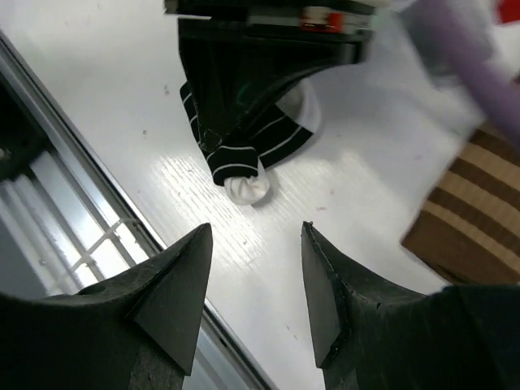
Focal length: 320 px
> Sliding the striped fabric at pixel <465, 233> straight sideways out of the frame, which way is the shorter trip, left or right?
Right.
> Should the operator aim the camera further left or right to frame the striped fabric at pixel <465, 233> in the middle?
Right.
